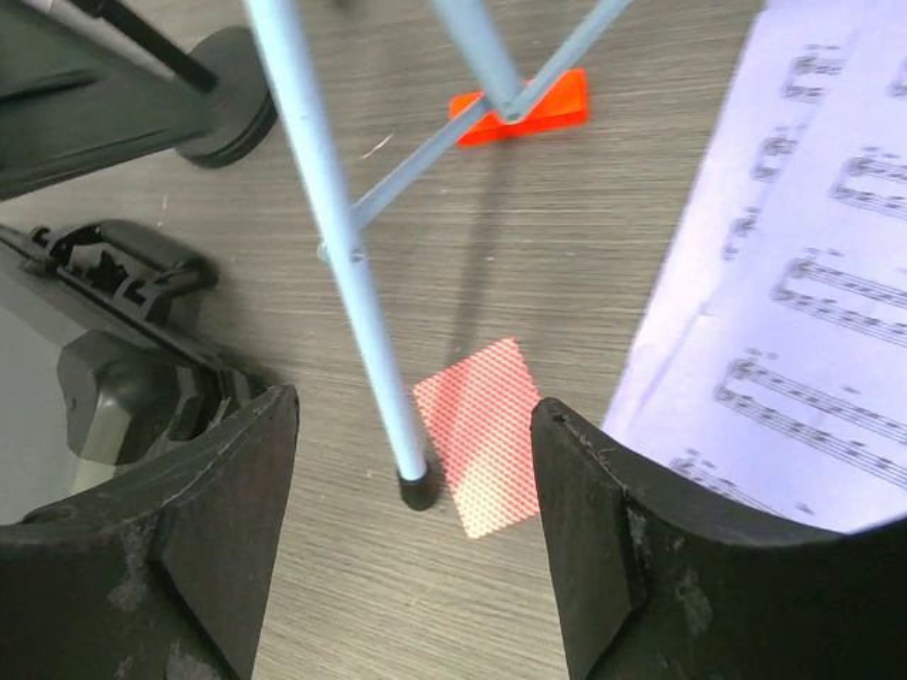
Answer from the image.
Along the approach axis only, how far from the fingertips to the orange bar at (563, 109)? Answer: about 22.0 cm
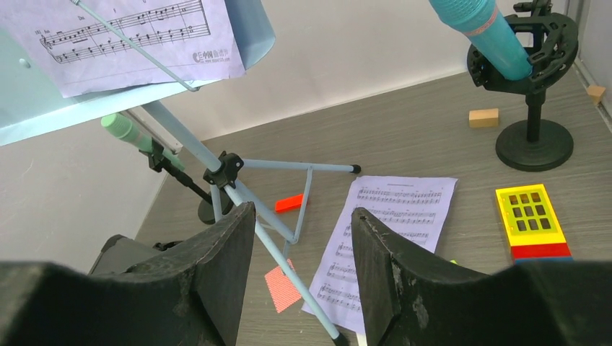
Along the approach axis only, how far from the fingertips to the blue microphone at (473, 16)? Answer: about 19.5 cm
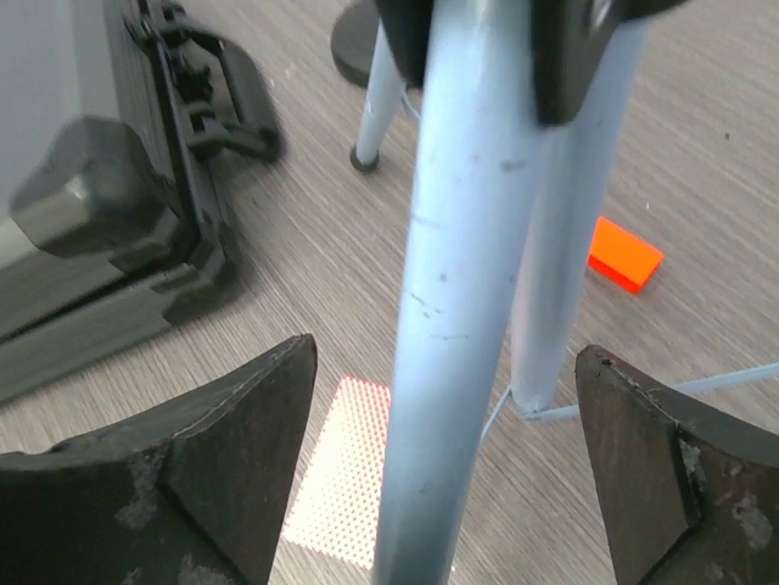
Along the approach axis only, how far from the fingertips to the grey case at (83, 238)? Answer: about 8.3 cm
